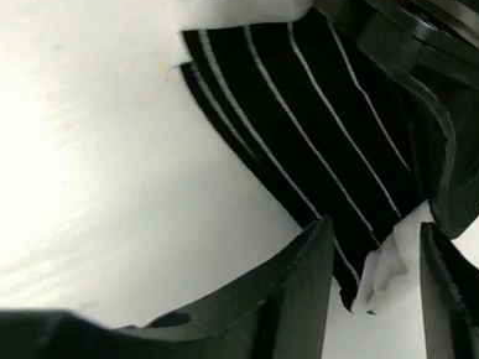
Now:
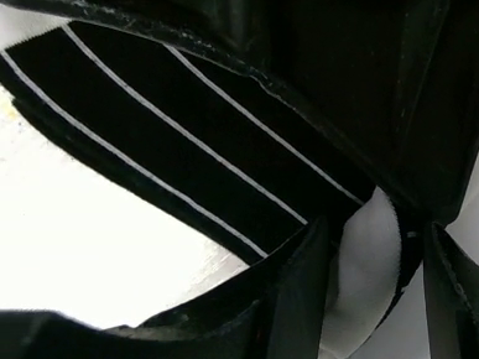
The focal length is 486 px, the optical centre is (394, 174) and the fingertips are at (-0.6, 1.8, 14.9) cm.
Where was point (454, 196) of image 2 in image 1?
[467, 223]
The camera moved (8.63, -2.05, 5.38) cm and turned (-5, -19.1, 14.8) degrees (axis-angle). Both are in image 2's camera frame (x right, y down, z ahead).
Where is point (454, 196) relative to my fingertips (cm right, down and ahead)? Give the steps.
In image 1: (467, 223)
Lens distortion: small
With the camera's turn undone = (467, 223) rotated by (5, 19.1, -14.8) degrees = (652, 139)
Parallax in x = 652 - 454 = 198 px
Pixels from centre = 652 - 394 = 258 px
Depth = (focal length * move right - pixels from centre * move ahead) / parallax = (486 * 8.63 - 258 * 5.38) / 198 = (4194.18 - 1388.04) / 198 = 2806.14 / 198 = 14.2 cm
Right of the camera = (x - centre x) * depth / focal length = (454 - 394) * 14.2 / 486 = 1.8 cm
Down from the camera = (y - centre y) * depth / focal length = (196 - 174) * 14.2 / 486 = 0.6 cm
Offset = (right, down, depth) - fingertips = (1.8, 0.6, 14.2) - (-0.6, 1.8, 14.9) = (2.4, -1.2, -0.7) cm
Between the fingers? maybe
